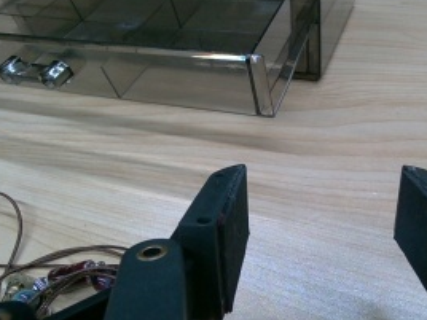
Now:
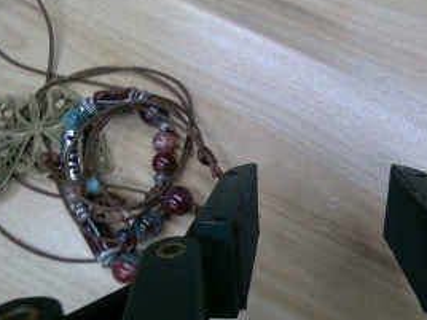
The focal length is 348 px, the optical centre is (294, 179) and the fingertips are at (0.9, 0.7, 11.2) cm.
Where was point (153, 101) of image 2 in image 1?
[107, 266]
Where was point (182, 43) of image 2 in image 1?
[140, 221]
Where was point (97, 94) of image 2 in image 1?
[53, 271]
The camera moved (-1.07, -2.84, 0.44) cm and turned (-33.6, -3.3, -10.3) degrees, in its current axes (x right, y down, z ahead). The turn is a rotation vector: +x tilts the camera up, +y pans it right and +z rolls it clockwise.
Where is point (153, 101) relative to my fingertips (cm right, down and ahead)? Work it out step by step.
In image 1: (107, 266)
Lens distortion: small
Without the rotation = (107, 266) rotated by (33.6, 3.3, 10.3) degrees = (129, 22)
Shift in y = 22 - 101 = -79 px
Pixels from centre = 22 - 179 = -157 px
Depth = (focal length · move down - pixels from centre · move ahead) / shift = (348 · (-2.84) - (-157) · 0.44) / (-79) = (-988.32 - (-69.08)) / (-79) = -919.24 / (-79) = 11.6 cm
Right of the camera = (x - centre x) · depth / focal length = (153 - 294) · 11.6 / 348 = -4.7 cm
Down from the camera = (y - centre y) · depth / focal length = (101 - 179) · 11.6 / 348 = -2.6 cm
From the fingertips = (right, down, depth) - fingertips = (-4.7, -2.6, 11.6) - (0.9, 0.7, 11.2) = (-5.6, -3.3, 0.4) cm
Is that point where the fingertips would close? no
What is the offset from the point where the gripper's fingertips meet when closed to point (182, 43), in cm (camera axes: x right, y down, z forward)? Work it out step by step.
In image 1: (140, 221)
Lens distortion: small
Without the rotation = (140, 221) rotated by (33.6, 3.3, 10.3) degrees = (159, -25)
Shift in y = -25 - 43 = -68 px
Pixels from centre = -25 - 179 = -204 px
Depth = (focal length · move down - pixels from centre · move ahead) / shift = (348 · (-2.84) - (-204) · 0.44) / (-68) = (-988.32 - (-89.76)) / (-68) = -898.56 / (-68) = 13.2 cm
Right of the camera = (x - centre x) · depth / focal length = (182 - 294) · 13.2 / 348 = -4.2 cm
Down from the camera = (y - centre y) · depth / focal length = (43 - 179) · 13.2 / 348 = -5.2 cm
From the fingertips = (right, down, depth) - fingertips = (-4.2, -5.2, 13.2) - (0.9, 0.7, 11.2) = (-5.1, -5.9, 2.0) cm
Is that point where the fingertips would close? no
